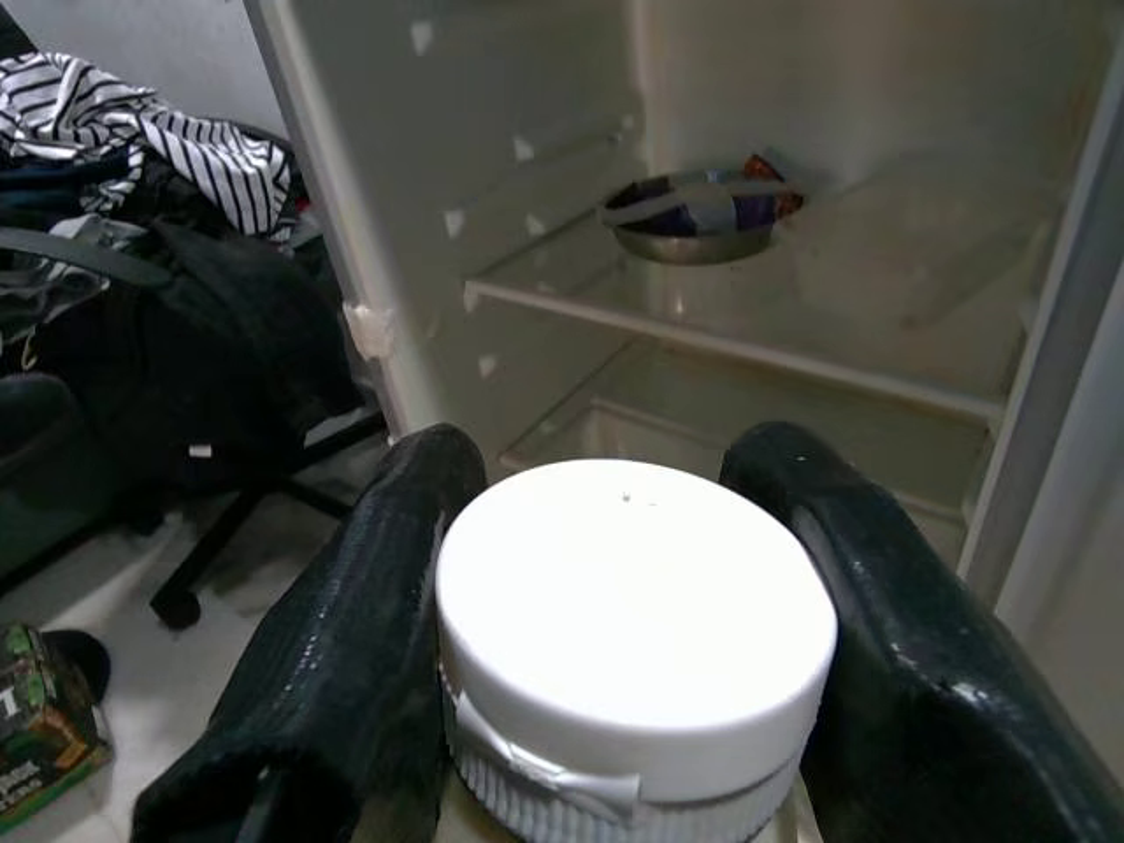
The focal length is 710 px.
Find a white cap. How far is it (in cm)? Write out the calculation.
Position in the image: (633, 615)
Edges: (441, 651), (835, 651)
Apparent span = 835 - 441 = 394 px
Real span ~ 3.4 cm
Depth = focal length * real span / apparent span = 710 * 3.4 / 394 = 6.1 cm
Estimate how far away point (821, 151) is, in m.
0.582
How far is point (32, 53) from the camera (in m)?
0.958
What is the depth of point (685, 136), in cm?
65.3
